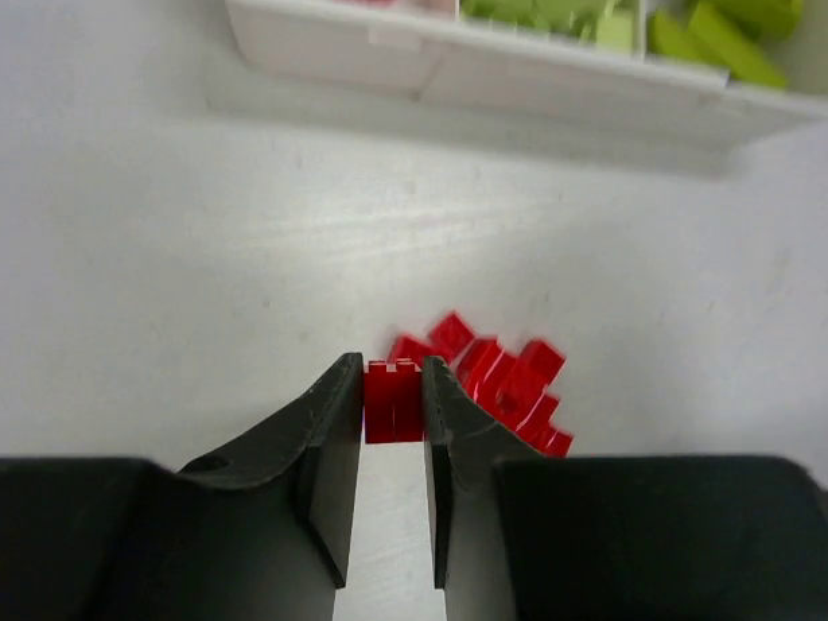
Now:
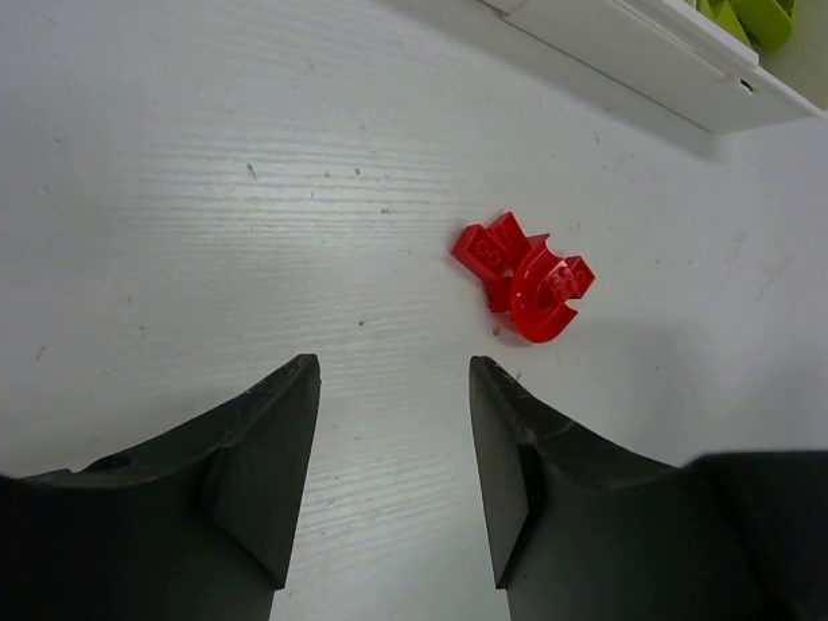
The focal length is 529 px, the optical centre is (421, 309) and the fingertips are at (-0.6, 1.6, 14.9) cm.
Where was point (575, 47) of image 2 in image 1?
[509, 108]
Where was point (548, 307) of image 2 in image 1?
[516, 412]
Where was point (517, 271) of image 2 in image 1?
[472, 374]
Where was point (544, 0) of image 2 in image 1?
[444, 80]
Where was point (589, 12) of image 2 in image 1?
[498, 81]
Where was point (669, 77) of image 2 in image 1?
[632, 114]
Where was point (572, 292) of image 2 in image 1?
[539, 386]
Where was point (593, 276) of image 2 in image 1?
[561, 359]
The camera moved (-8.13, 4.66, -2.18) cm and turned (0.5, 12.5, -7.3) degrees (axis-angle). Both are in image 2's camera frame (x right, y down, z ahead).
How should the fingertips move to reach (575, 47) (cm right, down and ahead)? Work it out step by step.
Same point in image 1: (509, 108)
Lens distortion: small
With the camera's turn undone = (509, 108) rotated by (-0.5, -12.5, 7.3) degrees = (417, 122)
Disparity in x = 417 - 575 = -158 px
Pixels from centre = 417 - 421 = -4 px
Depth = (focal length * move right - pixels from centre * move ahead) / disparity = (529 * (-8.13) - (-4) * (-2.18)) / (-158) = (-4300.77 - 8.72) / (-158) = -4309.49 / (-158) = 27.3 cm
Right of the camera ~ 8.0 cm
Down from the camera ~ -13.7 cm
From the fingertips = (right, down, depth) - fingertips = (8.0, -13.7, 27.3) - (-0.6, 1.6, 14.9) = (8.6, -15.3, 12.4) cm
Between the fingers? no
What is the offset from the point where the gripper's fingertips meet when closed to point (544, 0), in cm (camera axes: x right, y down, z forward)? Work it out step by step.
Same point in image 1: (444, 80)
Lens distortion: small
With the camera's turn undone = (444, 80) rotated by (-0.5, -12.5, 7.3) degrees = (357, 81)
Disparity in x = 357 - 544 = -187 px
Pixels from centre = 357 - 421 = -64 px
Depth = (focal length * move right - pixels from centre * move ahead) / disparity = (529 * (-8.13) - (-64) * (-2.18)) / (-187) = (-4300.77 - 139.52) / (-187) = -4440.29 / (-187) = 23.7 cm
Right of the camera ~ 5.6 cm
Down from the camera ~ -14.0 cm
From the fingertips = (right, down, depth) - fingertips = (5.6, -14.0, 23.7) - (-0.6, 1.6, 14.9) = (6.2, -15.6, 8.8) cm
Between the fingers? no
